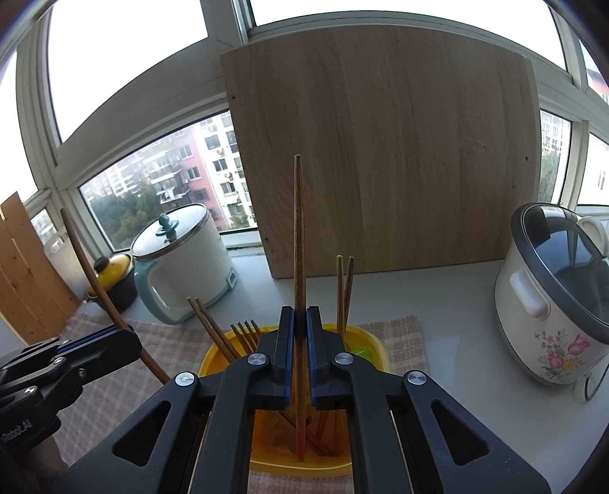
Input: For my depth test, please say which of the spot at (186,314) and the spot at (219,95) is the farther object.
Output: the spot at (186,314)
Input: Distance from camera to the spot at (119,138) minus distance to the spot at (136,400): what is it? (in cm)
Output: roughly 9.1cm
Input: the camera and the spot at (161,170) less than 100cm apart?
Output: yes
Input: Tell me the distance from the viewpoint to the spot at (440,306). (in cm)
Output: roughly 31.2cm
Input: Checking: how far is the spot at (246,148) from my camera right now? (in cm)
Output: roughly 32.2cm
